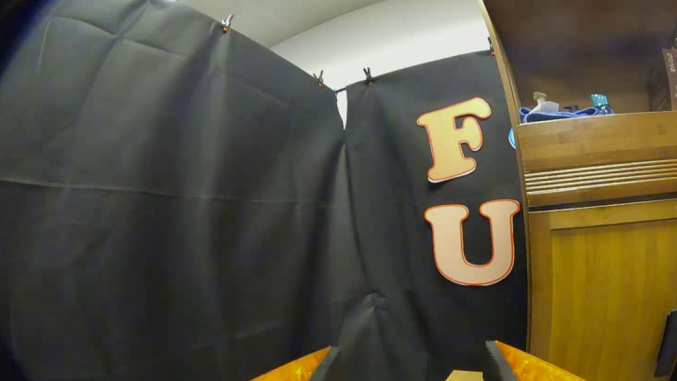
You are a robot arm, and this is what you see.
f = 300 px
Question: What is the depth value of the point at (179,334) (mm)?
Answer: 497

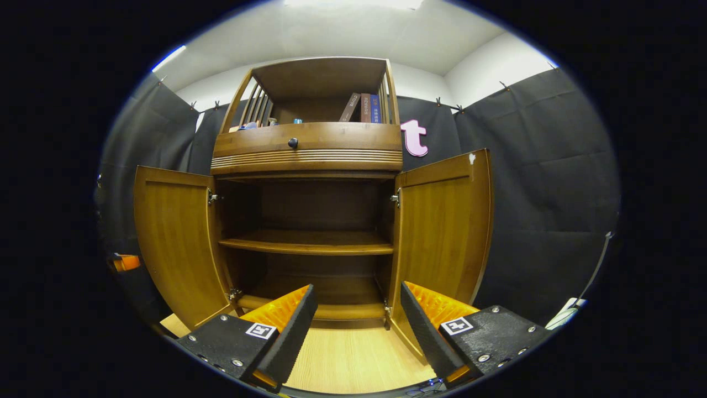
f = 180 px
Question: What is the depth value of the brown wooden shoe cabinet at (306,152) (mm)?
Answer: 420

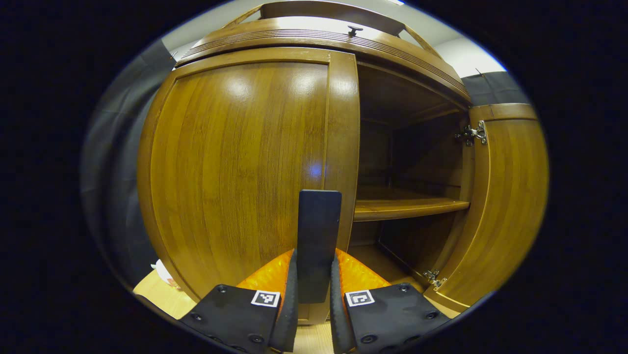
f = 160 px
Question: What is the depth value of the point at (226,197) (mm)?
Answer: 142

